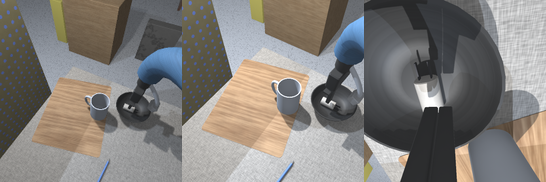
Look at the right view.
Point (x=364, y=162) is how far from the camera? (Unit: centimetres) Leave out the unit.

111.4

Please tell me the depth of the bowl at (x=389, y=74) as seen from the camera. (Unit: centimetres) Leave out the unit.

12.7

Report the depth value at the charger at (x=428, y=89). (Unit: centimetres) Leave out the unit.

11.3

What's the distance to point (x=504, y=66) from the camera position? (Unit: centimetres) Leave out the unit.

13.8

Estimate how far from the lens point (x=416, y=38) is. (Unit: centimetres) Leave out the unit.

11.0

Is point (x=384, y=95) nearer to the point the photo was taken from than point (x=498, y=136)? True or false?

True

